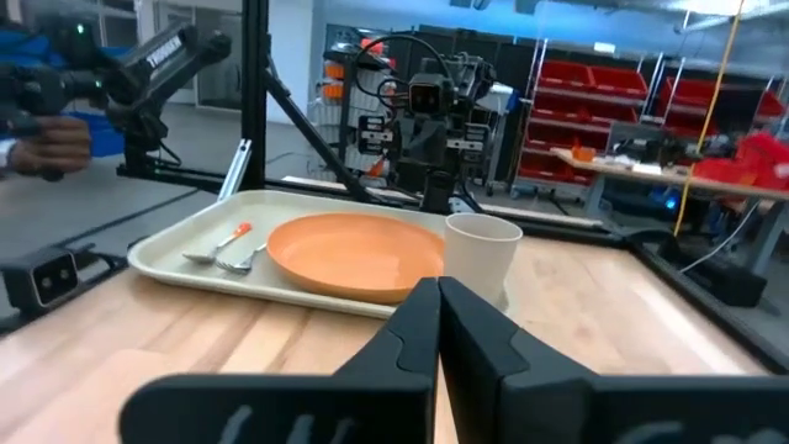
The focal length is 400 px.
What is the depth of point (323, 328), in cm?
38.8
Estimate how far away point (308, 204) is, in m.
0.688
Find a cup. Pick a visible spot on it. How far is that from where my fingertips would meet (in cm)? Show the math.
Where the fingertips would meet: at (437, 291), depth ≈ 10.9 cm
Cup: at (488, 244), depth ≈ 37.9 cm
Ahead = object depth − fingertip depth = 37.9 − 10.9 = 27.0 cm
Right of the fingertips ≈ 7.5 cm
Down from the fingertips ≈ 0.2 cm
Distance = √(ahead² + right² + down²) = √(27.0² + 7.5² + 0.2²) = 28.0 cm
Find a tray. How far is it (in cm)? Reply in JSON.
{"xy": [264, 209], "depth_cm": 66.4}
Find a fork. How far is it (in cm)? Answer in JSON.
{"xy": [204, 259], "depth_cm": 48.0}
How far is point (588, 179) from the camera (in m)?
3.545
